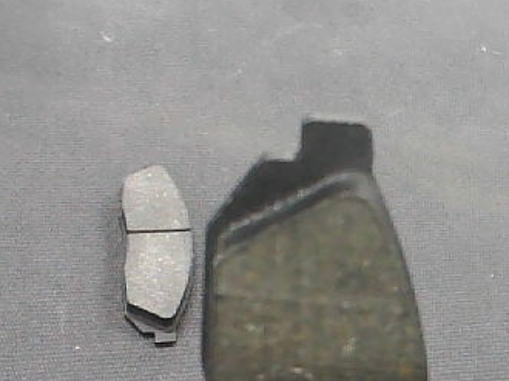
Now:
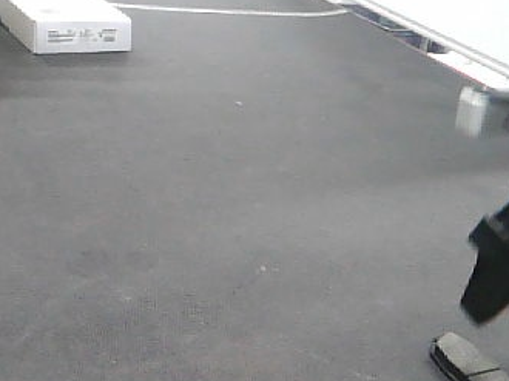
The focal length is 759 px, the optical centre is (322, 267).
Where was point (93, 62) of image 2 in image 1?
out of view
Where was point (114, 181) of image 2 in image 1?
out of view
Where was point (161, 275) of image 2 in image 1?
[376, 34]
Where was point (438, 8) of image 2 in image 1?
out of view
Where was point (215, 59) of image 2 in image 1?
out of view
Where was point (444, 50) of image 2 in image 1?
out of view
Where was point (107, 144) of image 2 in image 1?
out of view
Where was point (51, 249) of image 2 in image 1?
out of view
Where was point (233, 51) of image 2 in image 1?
out of view
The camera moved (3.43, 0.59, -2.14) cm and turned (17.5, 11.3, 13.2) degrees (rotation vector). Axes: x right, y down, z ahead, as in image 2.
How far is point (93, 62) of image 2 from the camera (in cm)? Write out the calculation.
Match in image 1: out of view, so can't triangulate
Depth by eye ≈ 103.3 cm
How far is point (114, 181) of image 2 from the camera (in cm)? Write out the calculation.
Match in image 1: out of view, so can't triangulate
Depth by eye ≈ 73.8 cm
